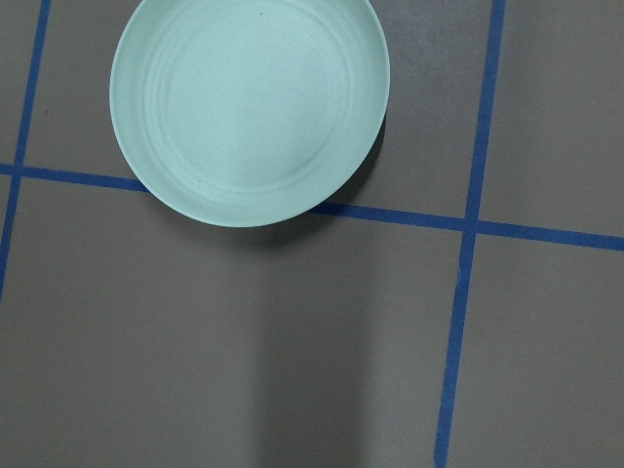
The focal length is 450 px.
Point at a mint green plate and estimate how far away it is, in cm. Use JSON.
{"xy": [248, 102], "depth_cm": 37.9}
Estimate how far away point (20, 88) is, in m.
0.421
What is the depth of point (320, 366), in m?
0.365
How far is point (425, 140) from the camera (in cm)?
35.9
